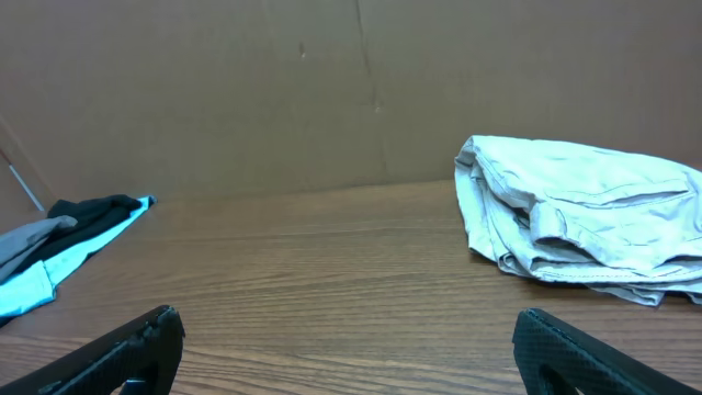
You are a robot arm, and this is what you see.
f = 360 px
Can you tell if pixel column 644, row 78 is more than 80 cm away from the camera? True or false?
False.
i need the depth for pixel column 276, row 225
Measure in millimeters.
583 mm.
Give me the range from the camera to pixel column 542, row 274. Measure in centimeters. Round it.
33 cm.
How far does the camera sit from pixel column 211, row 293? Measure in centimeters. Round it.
45 cm.
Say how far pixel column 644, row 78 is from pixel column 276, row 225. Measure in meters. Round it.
0.59 m.
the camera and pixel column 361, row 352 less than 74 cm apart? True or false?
True.
